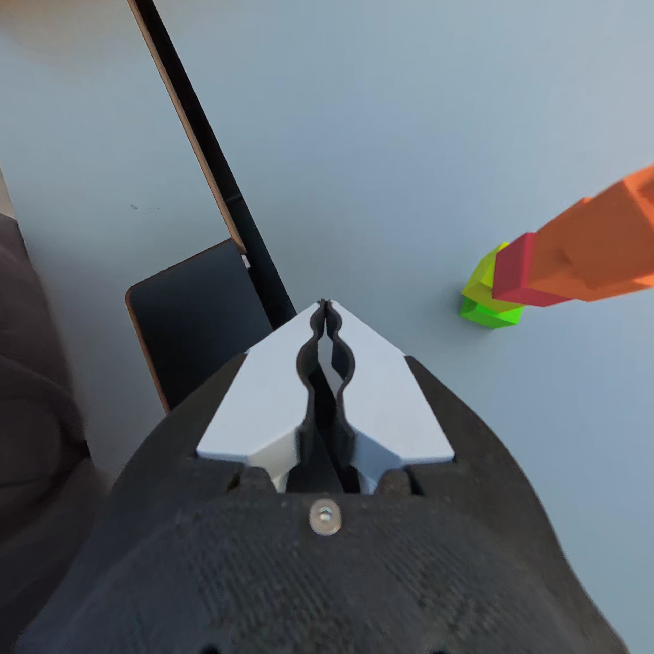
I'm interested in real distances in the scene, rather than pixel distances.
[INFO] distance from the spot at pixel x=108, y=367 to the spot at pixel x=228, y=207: 15.5 centimetres
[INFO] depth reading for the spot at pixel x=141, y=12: 25.6 centimetres
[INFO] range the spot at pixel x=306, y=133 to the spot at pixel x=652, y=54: 25.6 centimetres
